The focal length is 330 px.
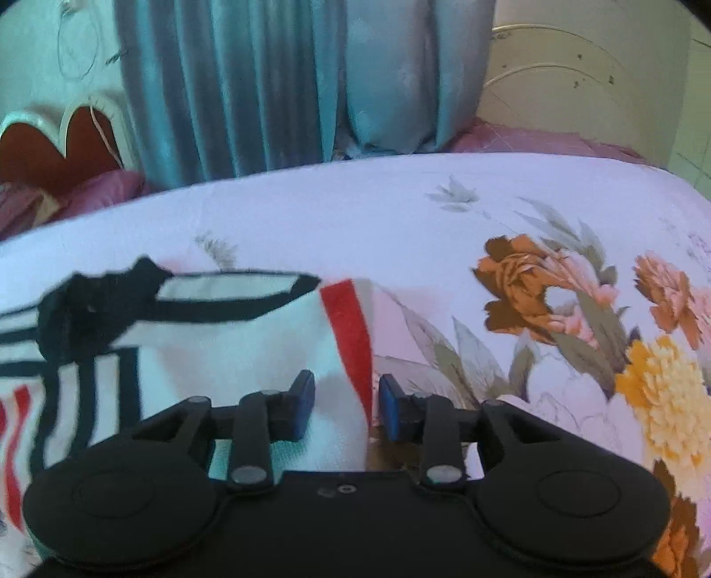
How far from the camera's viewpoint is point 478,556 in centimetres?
3.6

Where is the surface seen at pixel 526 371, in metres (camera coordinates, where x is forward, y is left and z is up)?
(0.170, -0.104, -0.040)

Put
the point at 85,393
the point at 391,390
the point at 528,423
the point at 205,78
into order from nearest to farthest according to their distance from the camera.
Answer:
1. the point at 528,423
2. the point at 391,390
3. the point at 85,393
4. the point at 205,78

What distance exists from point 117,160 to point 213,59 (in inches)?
25.96

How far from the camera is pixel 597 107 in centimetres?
112.0

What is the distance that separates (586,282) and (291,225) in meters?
0.252

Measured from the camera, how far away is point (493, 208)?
11.20 inches

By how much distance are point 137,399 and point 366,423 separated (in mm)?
131

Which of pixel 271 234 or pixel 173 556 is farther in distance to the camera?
pixel 271 234

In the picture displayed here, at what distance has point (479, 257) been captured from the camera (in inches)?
9.43

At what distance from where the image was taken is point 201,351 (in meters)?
0.182

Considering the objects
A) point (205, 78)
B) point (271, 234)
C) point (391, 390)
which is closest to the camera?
point (391, 390)

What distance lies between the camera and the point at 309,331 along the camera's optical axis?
17.8cm

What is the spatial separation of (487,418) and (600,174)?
0.461m

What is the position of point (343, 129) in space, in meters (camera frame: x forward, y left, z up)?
(1.167, 0.013, 0.675)

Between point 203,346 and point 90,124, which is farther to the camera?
point 90,124

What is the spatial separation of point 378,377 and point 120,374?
16.0cm

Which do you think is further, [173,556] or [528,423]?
[528,423]

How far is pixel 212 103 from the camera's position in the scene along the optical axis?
1058 millimetres

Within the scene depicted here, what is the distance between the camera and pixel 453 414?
84 mm

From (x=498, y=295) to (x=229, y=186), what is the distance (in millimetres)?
301

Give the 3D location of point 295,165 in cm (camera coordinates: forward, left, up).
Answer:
(129.5, 21.6, 57.4)

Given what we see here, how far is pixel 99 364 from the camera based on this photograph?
17.5 cm
